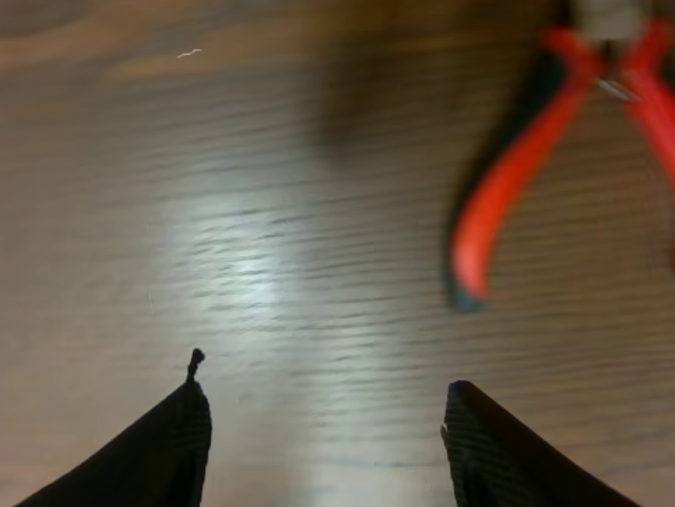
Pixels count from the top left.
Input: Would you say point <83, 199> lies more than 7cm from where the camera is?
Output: yep
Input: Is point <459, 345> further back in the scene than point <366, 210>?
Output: yep
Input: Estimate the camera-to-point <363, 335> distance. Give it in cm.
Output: 16.5cm
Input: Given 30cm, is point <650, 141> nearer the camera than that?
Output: yep
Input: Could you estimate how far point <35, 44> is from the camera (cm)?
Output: 12.5cm
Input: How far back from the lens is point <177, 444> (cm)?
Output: 7.7cm
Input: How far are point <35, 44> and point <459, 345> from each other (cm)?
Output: 16.3cm
